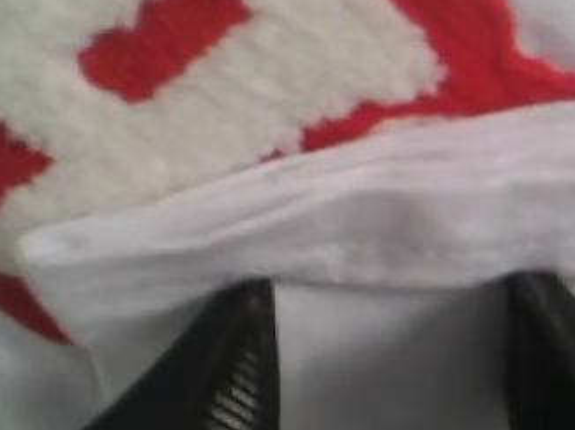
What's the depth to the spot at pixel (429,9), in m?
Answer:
~0.095 m
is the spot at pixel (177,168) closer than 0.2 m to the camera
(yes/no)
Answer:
Yes
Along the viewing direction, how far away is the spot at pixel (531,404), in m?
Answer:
~0.104 m
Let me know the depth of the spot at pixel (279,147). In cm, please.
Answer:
~10.3 cm
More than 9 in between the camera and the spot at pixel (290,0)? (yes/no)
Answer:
No
